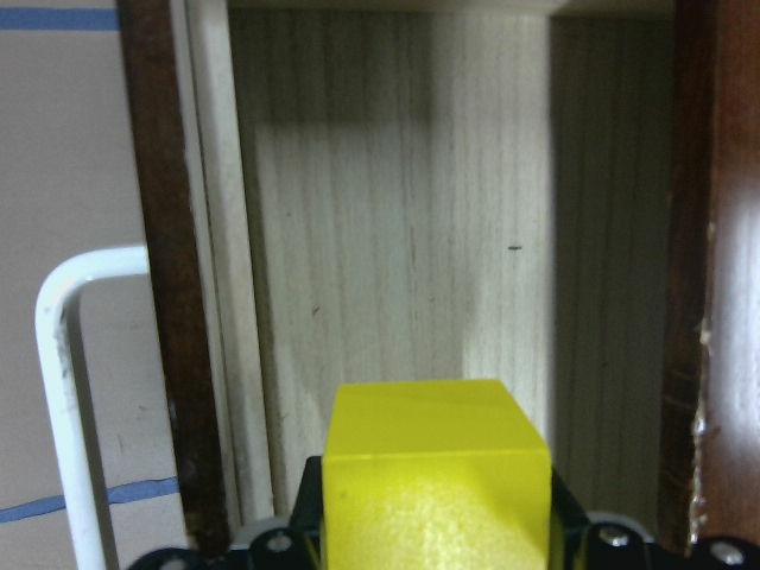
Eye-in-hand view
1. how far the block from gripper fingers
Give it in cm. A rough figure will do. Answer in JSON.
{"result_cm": 4}
